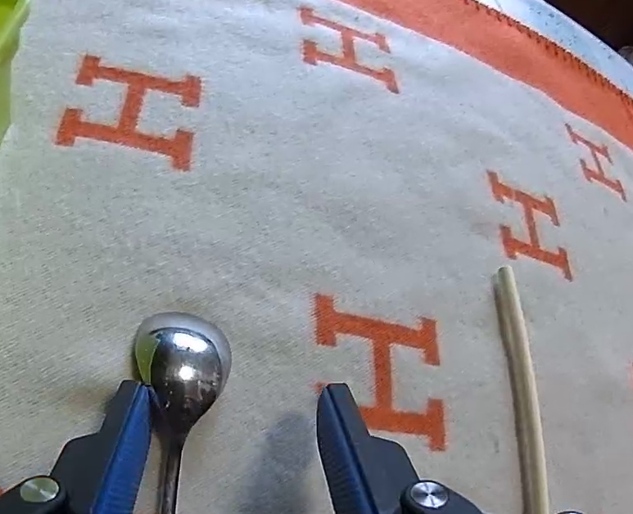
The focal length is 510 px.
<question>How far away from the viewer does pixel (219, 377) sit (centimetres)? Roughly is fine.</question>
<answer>13 centimetres.</answer>
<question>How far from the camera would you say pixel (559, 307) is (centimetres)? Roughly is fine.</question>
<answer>20 centimetres.</answer>
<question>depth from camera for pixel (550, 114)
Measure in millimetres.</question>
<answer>278 millimetres.</answer>
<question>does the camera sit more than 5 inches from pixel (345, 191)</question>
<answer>Yes.</answer>
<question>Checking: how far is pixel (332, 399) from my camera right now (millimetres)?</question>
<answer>117 millimetres.</answer>
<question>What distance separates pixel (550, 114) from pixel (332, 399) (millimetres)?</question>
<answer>247 millimetres.</answer>
